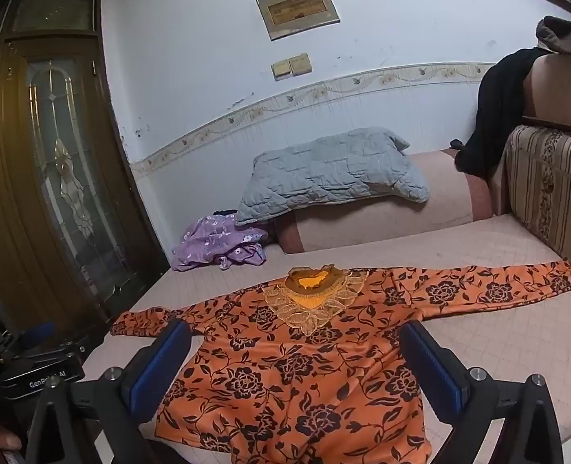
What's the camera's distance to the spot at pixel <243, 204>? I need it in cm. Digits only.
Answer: 84.2
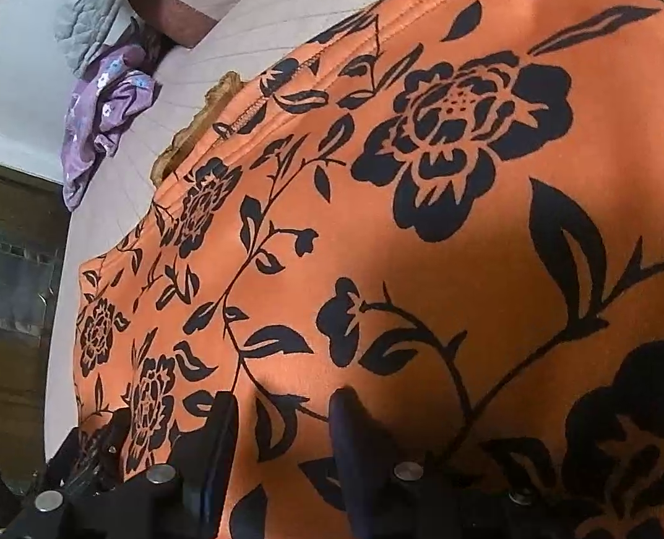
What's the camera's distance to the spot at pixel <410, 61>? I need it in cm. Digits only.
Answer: 14.1
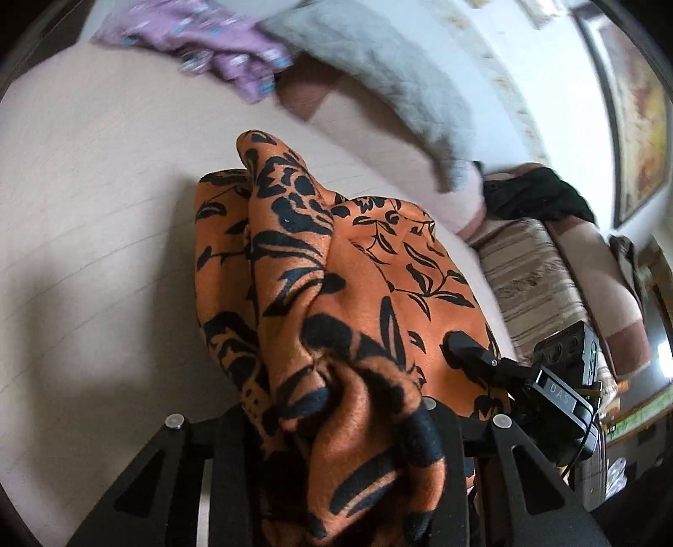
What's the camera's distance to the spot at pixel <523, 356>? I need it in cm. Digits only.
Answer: 63.6
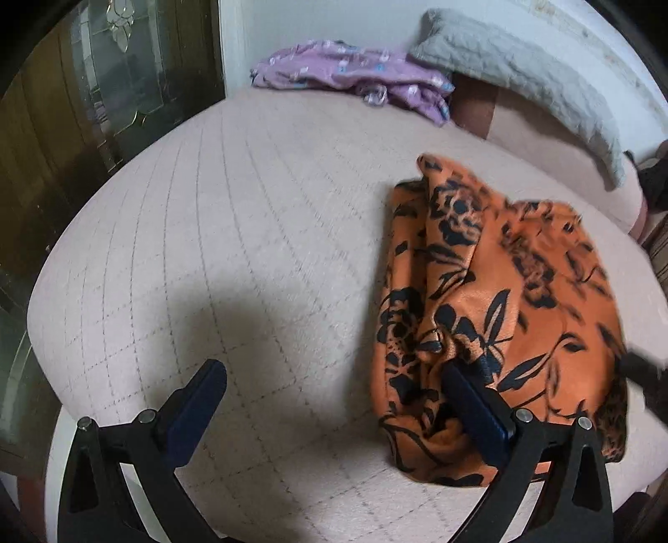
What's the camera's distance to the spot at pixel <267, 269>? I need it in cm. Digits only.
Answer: 16.9
